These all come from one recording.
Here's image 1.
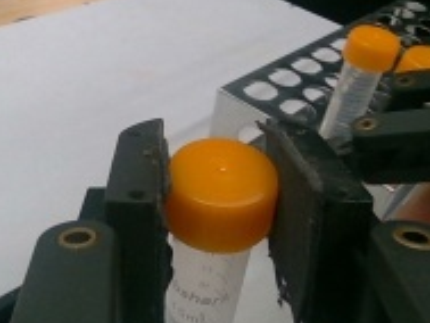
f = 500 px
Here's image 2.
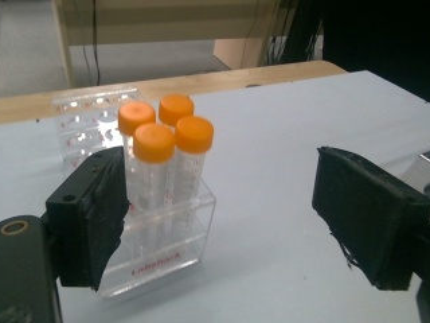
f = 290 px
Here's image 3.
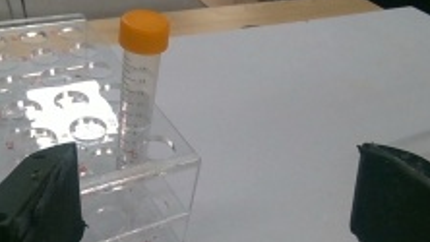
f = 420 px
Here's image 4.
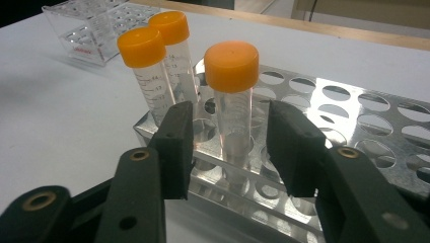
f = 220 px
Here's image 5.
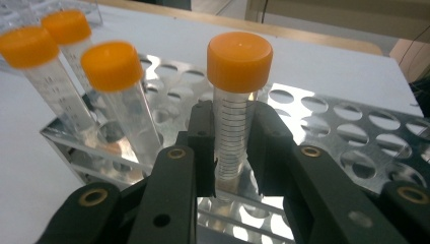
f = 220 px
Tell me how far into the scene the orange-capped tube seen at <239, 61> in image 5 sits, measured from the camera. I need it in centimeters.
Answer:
5.7 cm
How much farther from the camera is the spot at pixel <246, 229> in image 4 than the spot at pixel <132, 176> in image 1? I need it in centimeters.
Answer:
8.0 cm
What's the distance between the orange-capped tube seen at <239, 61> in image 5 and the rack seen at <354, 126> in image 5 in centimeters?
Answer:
12.1 cm
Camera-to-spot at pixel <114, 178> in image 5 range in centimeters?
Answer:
14.1 cm
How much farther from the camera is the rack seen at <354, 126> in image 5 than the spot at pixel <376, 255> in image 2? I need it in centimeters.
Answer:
6.4 cm
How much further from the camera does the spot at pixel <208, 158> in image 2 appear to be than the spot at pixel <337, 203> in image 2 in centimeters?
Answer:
23.3 cm
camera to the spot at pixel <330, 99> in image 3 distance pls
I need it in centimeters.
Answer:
39.5 cm
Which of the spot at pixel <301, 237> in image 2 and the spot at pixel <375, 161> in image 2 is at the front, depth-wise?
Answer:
the spot at pixel <301, 237> in image 2
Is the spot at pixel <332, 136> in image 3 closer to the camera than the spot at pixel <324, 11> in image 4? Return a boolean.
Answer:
true
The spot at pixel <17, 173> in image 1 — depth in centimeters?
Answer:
29.3 cm
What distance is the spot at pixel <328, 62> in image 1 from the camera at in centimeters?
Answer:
31.0 cm
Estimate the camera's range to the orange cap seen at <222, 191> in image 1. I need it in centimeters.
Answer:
9.3 cm
